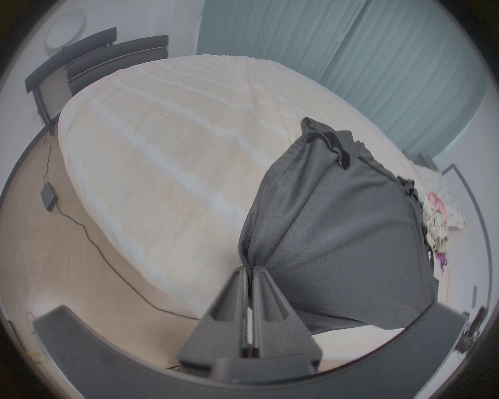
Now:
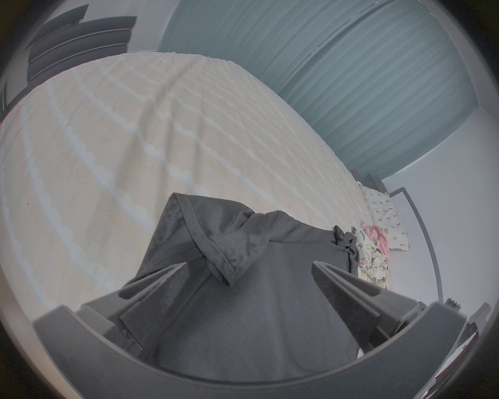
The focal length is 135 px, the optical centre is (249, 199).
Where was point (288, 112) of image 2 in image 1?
[333, 96]
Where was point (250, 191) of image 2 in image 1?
hidden
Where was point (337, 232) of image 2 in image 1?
[401, 180]
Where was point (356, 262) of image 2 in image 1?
[421, 214]
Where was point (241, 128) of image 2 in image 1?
[309, 101]
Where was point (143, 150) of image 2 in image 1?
[261, 100]
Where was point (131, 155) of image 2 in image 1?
[256, 101]
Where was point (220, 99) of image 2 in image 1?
[285, 84]
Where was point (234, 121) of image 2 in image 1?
[302, 96]
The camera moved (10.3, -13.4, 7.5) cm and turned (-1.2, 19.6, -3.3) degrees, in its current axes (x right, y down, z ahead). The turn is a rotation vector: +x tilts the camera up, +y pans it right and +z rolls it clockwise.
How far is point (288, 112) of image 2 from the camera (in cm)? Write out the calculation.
In image 1: (333, 96)
Lens distortion: too large to triangulate
Depth by eye ≈ 74.6 cm
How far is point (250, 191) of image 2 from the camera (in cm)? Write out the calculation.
In image 1: hidden, so can't triangulate
Depth by eye ≈ 23.1 cm
